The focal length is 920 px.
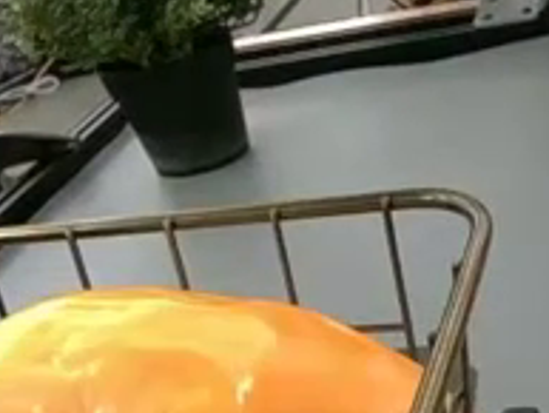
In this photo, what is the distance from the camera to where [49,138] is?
570 mm

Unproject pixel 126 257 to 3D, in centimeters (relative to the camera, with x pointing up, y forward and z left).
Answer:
(-2.3, 42.3, 6.2)

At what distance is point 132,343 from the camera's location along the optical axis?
19.9 cm

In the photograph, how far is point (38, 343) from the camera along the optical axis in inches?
8.02

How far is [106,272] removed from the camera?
1.373ft

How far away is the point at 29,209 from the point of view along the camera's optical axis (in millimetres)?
530

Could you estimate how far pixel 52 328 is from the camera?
0.678 feet

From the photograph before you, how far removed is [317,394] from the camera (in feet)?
0.62

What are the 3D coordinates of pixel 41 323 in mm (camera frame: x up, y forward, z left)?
(-26, 210, 49)

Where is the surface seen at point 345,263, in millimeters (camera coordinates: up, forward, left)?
(-23, 364, -29)

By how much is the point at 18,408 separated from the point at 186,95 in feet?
1.22

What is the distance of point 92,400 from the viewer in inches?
7.41

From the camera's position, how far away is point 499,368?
0.952ft

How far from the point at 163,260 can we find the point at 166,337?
21.6 cm
